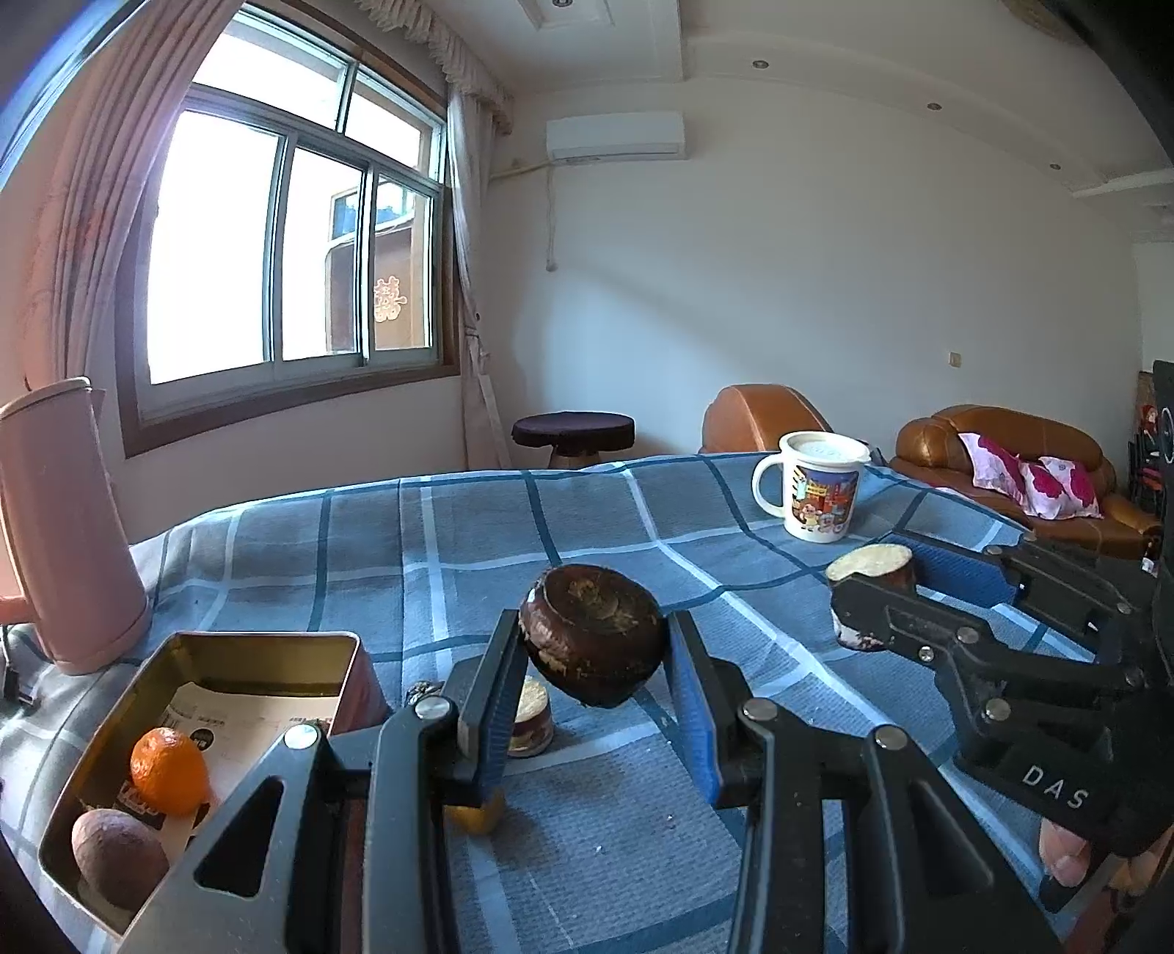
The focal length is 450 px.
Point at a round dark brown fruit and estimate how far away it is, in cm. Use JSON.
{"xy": [593, 630], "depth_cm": 10.2}
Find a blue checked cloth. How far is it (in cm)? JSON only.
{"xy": [609, 856], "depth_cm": 13.9}
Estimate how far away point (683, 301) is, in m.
2.289
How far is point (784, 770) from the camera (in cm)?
5.9
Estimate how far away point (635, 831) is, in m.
0.150
